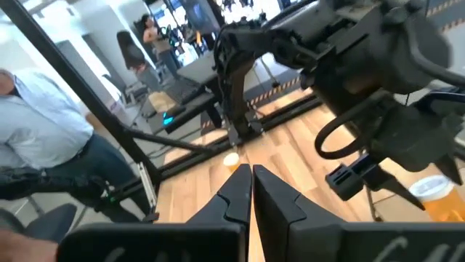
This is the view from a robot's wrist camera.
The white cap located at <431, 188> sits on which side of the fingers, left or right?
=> right
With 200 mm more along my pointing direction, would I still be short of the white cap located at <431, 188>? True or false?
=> False
